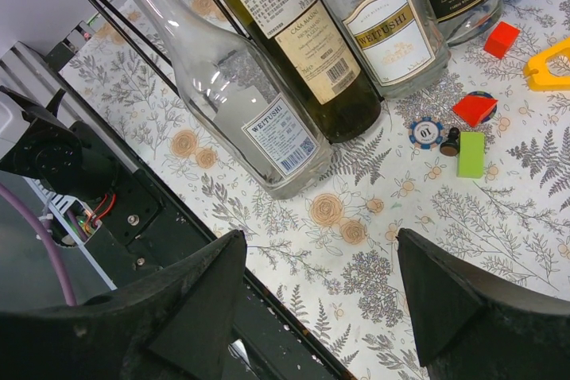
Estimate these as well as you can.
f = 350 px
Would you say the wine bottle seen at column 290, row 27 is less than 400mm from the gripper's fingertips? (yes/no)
yes

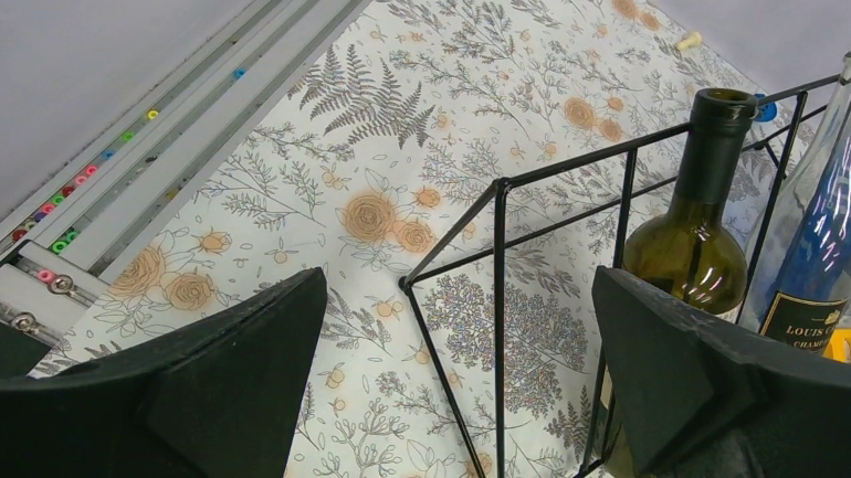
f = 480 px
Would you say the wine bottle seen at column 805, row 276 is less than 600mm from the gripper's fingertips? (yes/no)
yes

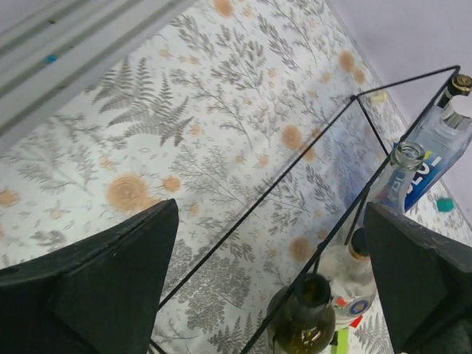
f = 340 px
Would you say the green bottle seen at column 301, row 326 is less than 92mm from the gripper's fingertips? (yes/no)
no

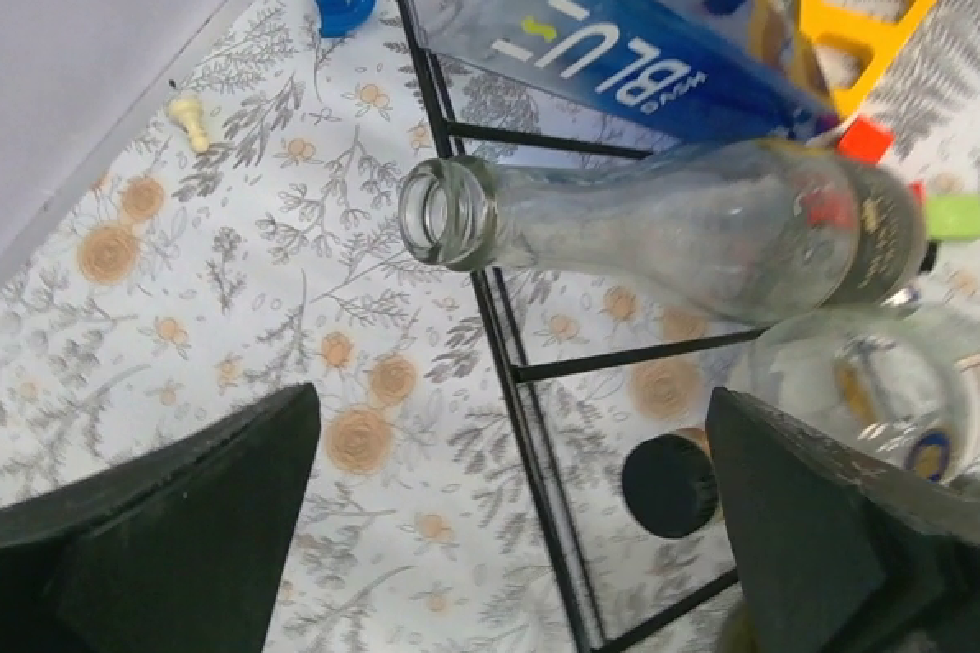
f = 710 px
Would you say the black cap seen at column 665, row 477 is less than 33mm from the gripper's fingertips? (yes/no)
no

